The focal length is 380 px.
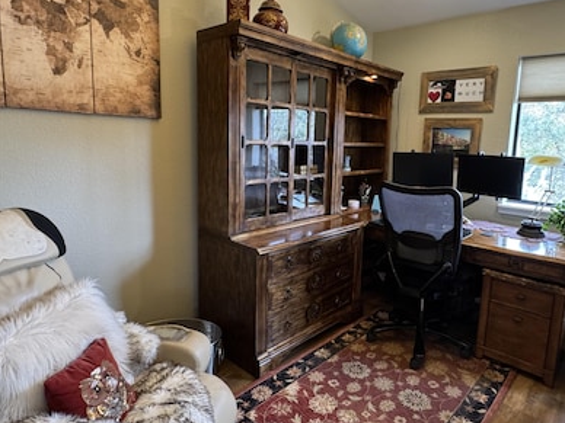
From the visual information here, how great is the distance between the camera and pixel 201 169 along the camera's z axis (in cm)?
229

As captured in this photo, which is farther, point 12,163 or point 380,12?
point 380,12

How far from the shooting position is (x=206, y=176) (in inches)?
89.1

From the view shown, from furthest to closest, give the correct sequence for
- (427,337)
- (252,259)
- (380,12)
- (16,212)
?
(380,12) > (427,337) > (252,259) > (16,212)

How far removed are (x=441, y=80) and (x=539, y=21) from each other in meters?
0.78

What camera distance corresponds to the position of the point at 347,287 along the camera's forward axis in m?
2.64

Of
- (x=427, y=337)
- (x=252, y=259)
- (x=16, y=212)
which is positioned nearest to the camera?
(x=16, y=212)

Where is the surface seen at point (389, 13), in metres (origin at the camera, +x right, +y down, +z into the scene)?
(0.91, -1.67, 2.99)

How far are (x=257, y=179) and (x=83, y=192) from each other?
0.89 meters

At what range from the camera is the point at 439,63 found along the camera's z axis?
297 centimetres

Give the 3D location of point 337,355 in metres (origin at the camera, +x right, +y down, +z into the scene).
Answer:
(0.36, 0.89, 2.35)

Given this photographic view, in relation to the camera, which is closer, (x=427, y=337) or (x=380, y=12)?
(x=427, y=337)

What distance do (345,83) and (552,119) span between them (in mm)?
1548

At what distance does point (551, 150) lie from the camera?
2558mm

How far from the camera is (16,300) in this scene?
146cm

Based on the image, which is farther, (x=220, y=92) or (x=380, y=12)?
(x=380, y=12)

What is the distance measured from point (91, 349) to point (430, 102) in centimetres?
293

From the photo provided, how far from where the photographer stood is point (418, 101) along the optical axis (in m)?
3.15

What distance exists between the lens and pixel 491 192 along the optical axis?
8.29ft

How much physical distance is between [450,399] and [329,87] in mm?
2044

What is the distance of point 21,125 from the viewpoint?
1.76 m

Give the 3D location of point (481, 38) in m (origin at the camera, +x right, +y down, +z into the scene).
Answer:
(1.56, -1.36, 2.71)

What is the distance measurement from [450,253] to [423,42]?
198 cm
